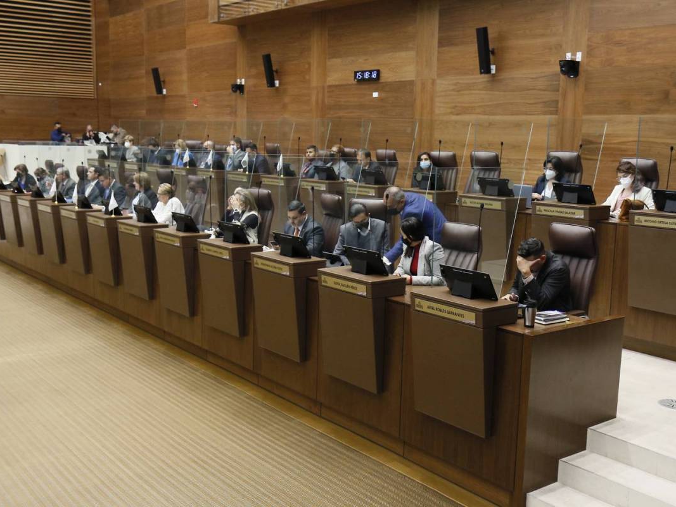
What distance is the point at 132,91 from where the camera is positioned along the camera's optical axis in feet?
51.7

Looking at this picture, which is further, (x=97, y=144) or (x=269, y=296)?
(x=97, y=144)

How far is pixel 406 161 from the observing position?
9.13 metres

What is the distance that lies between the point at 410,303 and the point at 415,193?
2.14 m

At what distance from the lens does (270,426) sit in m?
3.73

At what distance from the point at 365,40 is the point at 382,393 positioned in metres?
7.90

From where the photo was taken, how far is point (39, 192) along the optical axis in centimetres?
727

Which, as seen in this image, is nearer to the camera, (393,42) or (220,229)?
(220,229)

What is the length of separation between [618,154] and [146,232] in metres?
4.81

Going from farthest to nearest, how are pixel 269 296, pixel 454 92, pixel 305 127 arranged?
pixel 305 127, pixel 454 92, pixel 269 296

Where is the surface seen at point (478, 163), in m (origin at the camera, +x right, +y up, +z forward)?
(1.47, 0.94, 7.39)

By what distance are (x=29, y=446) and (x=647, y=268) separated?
11.3 ft

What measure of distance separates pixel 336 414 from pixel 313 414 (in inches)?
7.7

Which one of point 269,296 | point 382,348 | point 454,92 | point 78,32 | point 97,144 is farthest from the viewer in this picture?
point 78,32

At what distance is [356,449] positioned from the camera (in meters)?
3.44

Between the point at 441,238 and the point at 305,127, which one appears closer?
the point at 441,238

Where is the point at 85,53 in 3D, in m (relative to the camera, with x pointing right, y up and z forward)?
(-5.77, 4.57, 16.33)

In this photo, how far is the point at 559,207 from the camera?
4.66 m

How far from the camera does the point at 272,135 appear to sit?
11.0 meters

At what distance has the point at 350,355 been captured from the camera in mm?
3406

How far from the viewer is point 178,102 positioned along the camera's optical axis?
47.1 ft

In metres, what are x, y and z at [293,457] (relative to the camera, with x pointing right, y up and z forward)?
(-0.21, -0.96, 3.35)

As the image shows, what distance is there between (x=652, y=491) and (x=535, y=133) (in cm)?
583
